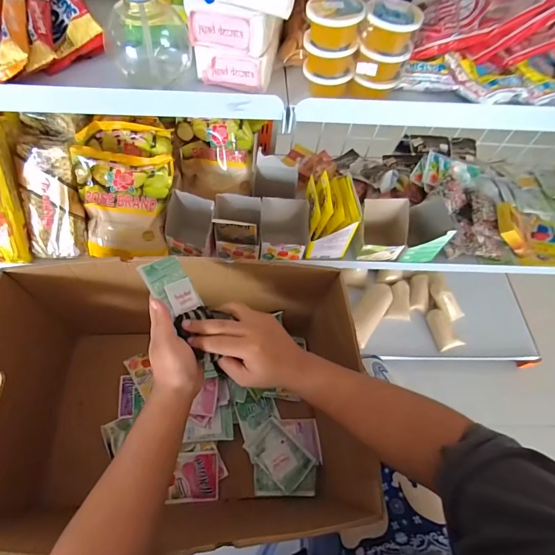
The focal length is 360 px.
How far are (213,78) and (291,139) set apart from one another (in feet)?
1.452

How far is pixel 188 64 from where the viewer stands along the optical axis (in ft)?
1.288

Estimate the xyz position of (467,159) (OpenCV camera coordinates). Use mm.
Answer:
(430, -269, 829)

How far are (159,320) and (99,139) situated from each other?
16.04 inches

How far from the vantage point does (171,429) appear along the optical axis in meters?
0.373

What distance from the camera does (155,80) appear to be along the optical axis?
39.6 centimetres

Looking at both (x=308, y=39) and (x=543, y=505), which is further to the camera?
(x=308, y=39)

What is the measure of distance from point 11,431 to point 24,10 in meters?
0.564

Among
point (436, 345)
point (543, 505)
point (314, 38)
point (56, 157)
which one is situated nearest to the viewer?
point (543, 505)

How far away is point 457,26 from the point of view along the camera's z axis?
0.396 meters

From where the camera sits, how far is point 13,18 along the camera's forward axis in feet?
1.230

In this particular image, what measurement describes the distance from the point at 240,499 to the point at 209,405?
6.40 inches

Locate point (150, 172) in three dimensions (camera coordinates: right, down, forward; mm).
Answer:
(-226, -188, 615)

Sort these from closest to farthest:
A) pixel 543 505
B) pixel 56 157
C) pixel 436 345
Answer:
pixel 543 505, pixel 56 157, pixel 436 345

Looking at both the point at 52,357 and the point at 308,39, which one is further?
the point at 52,357

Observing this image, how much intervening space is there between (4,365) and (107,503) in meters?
0.303

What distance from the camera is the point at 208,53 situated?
37.7cm

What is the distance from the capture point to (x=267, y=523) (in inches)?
24.55

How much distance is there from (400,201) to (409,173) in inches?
5.84

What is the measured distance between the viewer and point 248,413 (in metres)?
0.681

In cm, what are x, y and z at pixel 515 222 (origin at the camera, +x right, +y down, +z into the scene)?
(46.2, -11.0, 72.3)

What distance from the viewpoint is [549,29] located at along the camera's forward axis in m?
0.412

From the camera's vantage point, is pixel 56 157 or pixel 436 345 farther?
pixel 436 345
